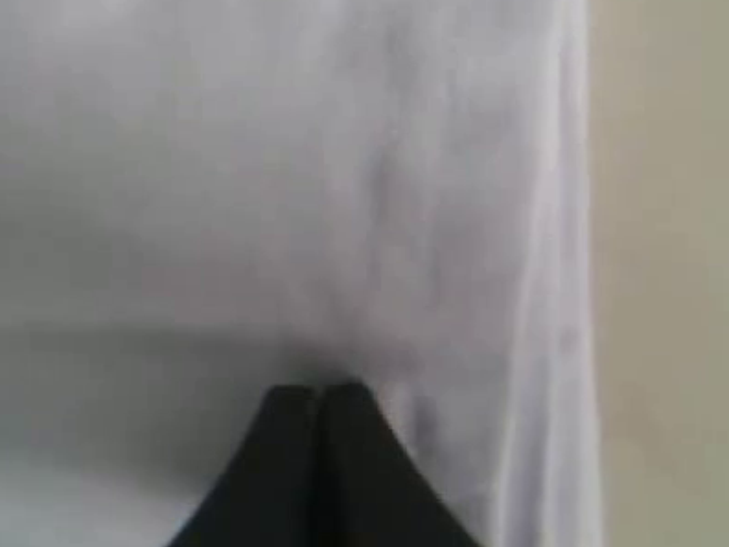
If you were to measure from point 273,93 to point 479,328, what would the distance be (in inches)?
1.56

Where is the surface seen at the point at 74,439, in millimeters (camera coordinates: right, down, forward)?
(-40, 23, 125)

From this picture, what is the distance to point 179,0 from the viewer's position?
11.2 centimetres

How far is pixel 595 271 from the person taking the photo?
4.84 inches

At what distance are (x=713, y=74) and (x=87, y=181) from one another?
8.0 cm

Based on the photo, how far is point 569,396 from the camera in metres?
0.121

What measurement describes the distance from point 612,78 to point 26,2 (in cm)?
7.5

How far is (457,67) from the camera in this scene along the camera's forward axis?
0.114m

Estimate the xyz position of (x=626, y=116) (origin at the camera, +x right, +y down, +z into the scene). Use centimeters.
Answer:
(3.3, -2.0, 11.7)

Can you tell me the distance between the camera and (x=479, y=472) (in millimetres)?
121

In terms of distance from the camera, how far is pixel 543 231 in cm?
11.6

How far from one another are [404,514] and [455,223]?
4.2cm

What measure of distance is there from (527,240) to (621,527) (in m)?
0.045

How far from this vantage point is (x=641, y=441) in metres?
0.128

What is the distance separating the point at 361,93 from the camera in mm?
115

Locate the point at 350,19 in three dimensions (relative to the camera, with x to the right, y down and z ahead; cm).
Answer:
(-0.2, -3.2, 11.3)

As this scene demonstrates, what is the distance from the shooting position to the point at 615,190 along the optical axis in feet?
0.393

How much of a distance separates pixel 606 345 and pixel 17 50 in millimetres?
86
